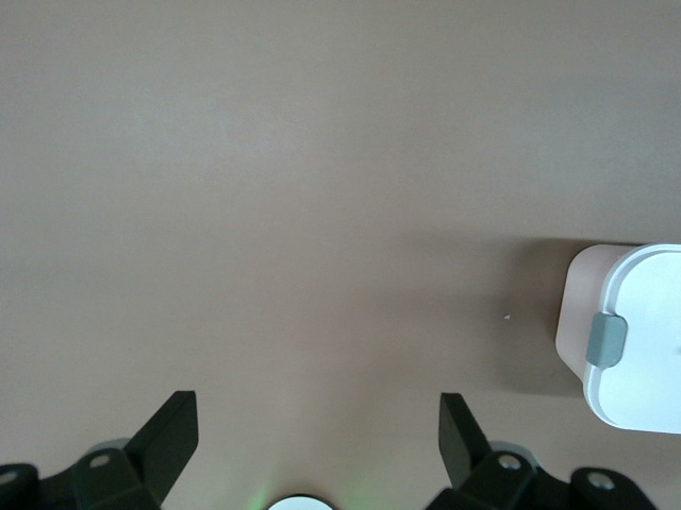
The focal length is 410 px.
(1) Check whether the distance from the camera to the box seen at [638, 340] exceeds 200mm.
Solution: yes
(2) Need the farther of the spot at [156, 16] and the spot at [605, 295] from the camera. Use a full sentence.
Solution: In this photo, of the spot at [156, 16] and the spot at [605, 295], the more distant one is the spot at [156, 16].
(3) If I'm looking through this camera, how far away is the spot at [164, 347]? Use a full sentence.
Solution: From the viewpoint of this photo, the spot at [164, 347] is 661mm away.
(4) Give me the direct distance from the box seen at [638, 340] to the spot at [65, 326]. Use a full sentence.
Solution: The distance from the box seen at [638, 340] to the spot at [65, 326] is 817mm.
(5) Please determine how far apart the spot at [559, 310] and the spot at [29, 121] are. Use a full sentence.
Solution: A string stretched from the spot at [559, 310] to the spot at [29, 121] would measure 845mm.
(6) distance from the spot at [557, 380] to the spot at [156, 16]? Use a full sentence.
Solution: The real-world distance between the spot at [557, 380] and the spot at [156, 16] is approximately 815mm.
